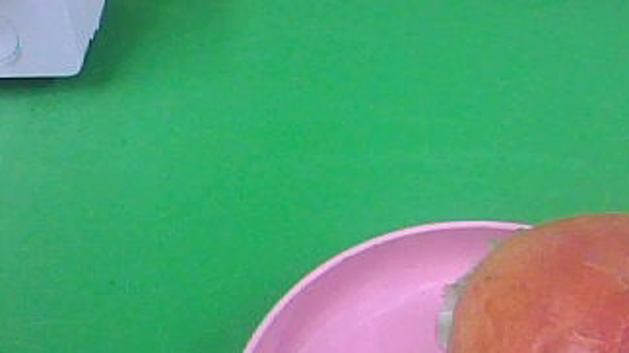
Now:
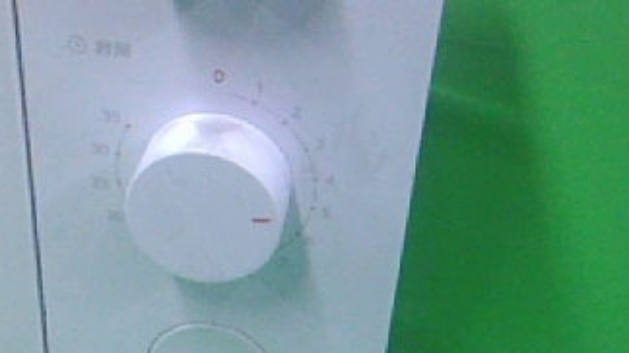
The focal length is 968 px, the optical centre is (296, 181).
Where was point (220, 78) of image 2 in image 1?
out of view
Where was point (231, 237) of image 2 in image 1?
out of view
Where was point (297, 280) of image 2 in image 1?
out of view
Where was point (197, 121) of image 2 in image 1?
out of view
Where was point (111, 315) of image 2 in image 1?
out of view
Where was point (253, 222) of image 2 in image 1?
out of view
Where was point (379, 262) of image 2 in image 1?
out of view
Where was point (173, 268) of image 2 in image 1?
out of view
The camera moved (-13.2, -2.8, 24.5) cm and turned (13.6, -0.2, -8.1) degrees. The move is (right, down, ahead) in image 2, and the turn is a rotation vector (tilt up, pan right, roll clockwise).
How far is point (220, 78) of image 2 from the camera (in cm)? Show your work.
Match in image 1: out of view, so can't triangulate
Depth ≈ 21.5 cm
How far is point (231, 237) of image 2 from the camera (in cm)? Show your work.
Match in image 1: out of view, so can't triangulate
Depth ≈ 22.0 cm
